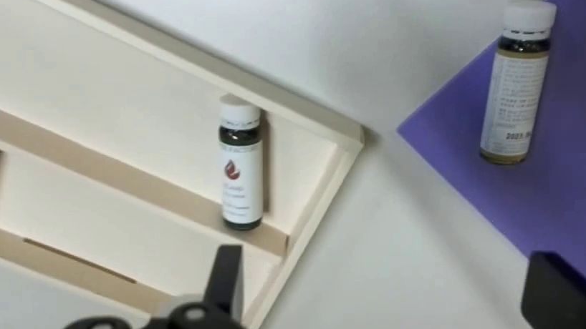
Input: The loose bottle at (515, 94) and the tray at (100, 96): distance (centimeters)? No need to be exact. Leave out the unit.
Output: 22
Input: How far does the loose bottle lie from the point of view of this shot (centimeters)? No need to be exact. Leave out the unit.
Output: 26
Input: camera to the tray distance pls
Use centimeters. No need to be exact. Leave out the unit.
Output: 30
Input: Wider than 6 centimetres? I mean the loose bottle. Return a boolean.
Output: False
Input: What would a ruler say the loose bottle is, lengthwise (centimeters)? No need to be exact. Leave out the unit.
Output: 8
